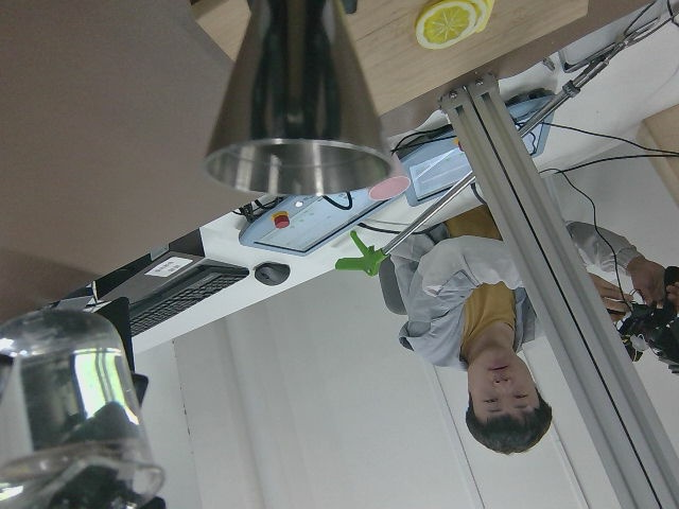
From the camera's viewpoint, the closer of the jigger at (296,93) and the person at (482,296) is the jigger.
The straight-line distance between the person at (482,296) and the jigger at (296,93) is 125.6 cm.
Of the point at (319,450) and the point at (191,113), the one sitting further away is the point at (319,450).
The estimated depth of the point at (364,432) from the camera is 252.1 cm.
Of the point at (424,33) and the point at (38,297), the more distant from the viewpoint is the point at (38,297).
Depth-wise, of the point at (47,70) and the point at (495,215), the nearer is the point at (47,70).
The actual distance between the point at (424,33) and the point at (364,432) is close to 234.3 cm.
